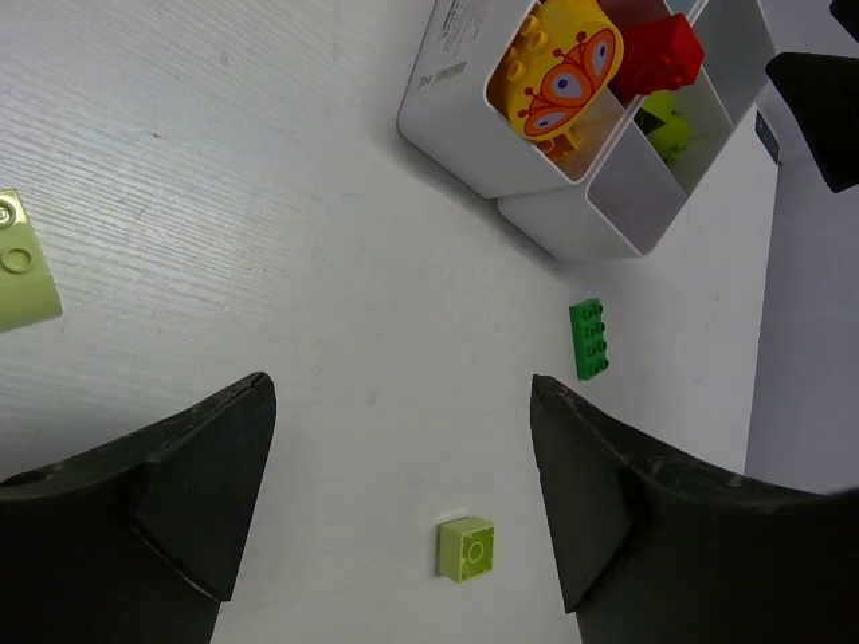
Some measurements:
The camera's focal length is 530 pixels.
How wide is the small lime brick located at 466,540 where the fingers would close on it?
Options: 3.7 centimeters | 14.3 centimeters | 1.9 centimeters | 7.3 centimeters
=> 3.7 centimeters
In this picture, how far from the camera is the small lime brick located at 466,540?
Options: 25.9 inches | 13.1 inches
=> 13.1 inches
